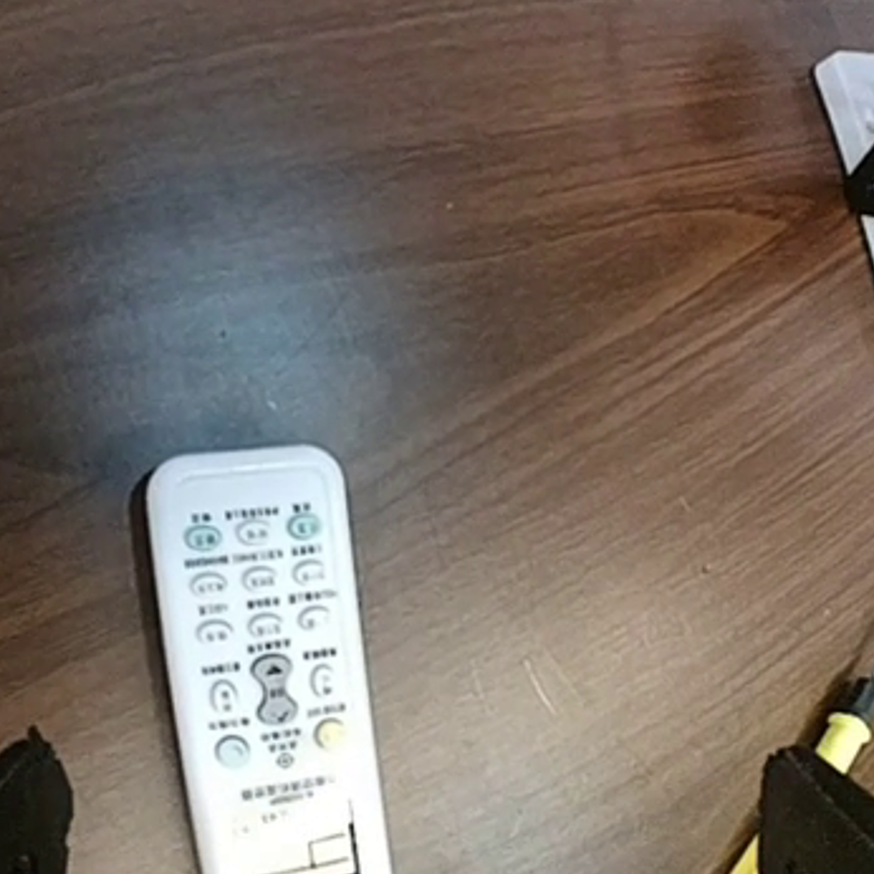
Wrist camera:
Prompt: To push the white remote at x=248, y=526 off the farther of the photo's left and right edges, which side of it do I poke, left or right?
Response: left

Prompt: If the wrist turned the camera away from the white remote, would it be turning left or right?
Response: right

